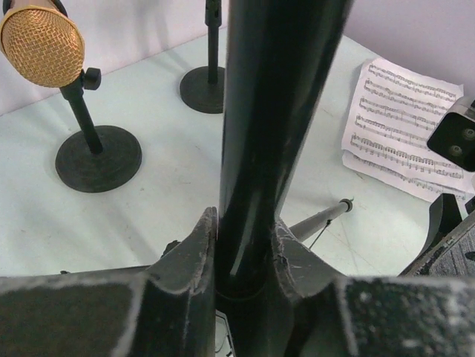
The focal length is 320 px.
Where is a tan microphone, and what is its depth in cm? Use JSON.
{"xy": [41, 41], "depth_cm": 19.7}
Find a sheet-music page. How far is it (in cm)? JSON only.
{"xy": [401, 103], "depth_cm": 60.1}
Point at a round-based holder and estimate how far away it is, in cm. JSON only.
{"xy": [93, 172], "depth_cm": 42.2}
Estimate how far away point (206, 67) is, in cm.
57.9
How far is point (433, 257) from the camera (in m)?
0.146
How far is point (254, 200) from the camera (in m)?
0.083
